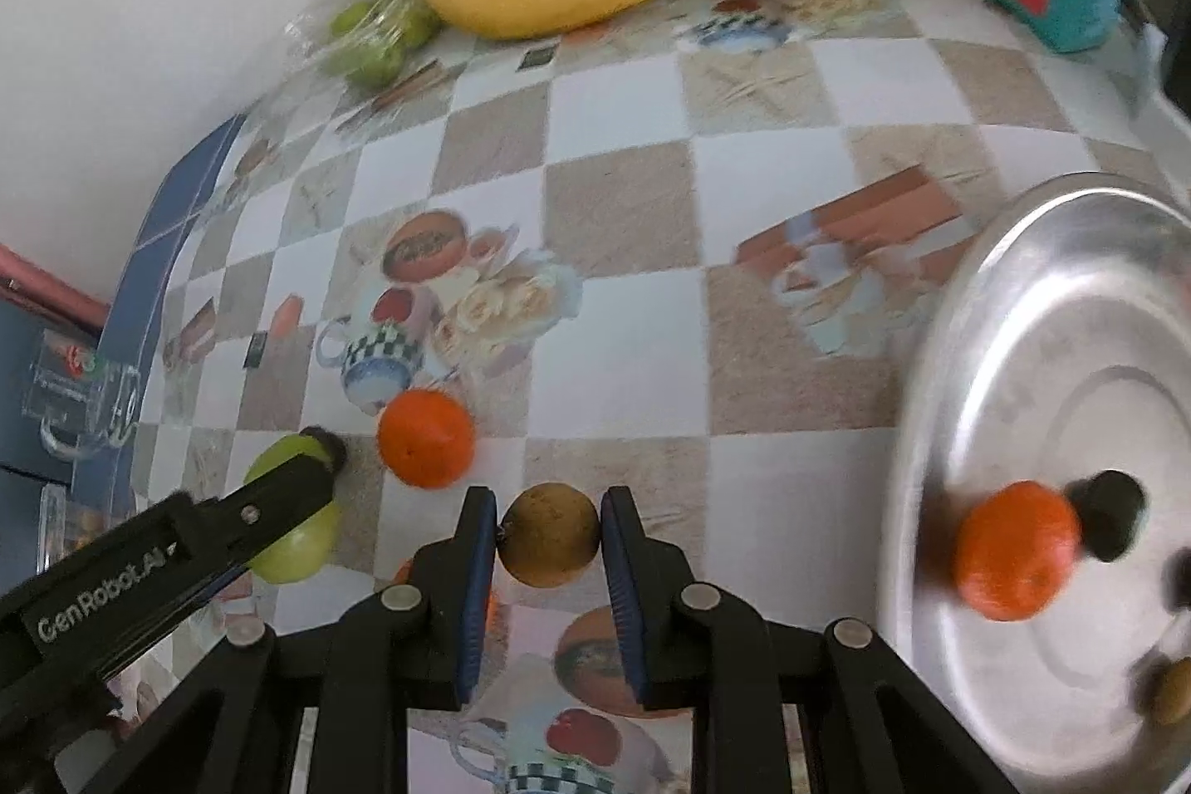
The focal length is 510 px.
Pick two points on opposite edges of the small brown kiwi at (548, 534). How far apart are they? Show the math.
True size ≈ 2.7 cm
Edge pixels: (548, 482), (548, 588)
Size in the image = 588 − 482 = 106 px
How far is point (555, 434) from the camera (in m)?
0.185
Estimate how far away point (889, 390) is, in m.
0.138
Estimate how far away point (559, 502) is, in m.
0.122
